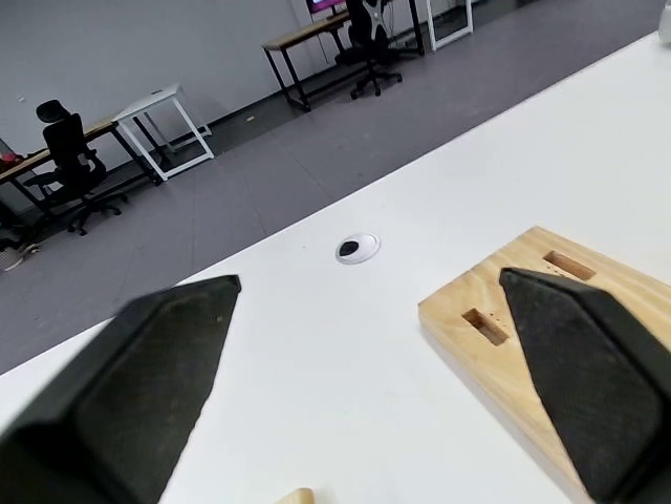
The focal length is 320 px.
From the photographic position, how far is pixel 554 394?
73 millimetres

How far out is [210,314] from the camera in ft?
0.26

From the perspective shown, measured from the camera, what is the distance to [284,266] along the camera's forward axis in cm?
41.4

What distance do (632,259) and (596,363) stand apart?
11.55 inches

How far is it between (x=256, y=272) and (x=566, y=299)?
39.4 centimetres

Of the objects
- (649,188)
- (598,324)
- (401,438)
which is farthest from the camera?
(649,188)

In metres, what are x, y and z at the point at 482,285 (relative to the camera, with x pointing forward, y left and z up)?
(0.264, -0.108, -0.014)

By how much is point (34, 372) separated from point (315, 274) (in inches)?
15.24

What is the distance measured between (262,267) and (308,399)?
21.0cm

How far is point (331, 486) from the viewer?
0.710 feet

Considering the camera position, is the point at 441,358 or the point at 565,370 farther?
the point at 441,358

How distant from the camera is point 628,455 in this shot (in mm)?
52

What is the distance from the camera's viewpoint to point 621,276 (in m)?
0.22

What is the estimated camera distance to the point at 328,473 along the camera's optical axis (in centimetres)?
22.3

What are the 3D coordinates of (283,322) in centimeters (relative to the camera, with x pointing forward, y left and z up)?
(34.2, 7.4, -5.9)

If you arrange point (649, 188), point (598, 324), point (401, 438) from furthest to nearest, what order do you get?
point (649, 188)
point (401, 438)
point (598, 324)

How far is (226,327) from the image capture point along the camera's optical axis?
88mm

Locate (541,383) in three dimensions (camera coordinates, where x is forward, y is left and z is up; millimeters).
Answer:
(78, -46, -28)

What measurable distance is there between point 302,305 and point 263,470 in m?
0.16

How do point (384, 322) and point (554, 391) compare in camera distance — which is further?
point (384, 322)

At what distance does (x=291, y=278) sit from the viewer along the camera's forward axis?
392 mm

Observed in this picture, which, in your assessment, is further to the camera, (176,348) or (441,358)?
(441,358)

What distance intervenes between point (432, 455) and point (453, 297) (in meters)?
0.12
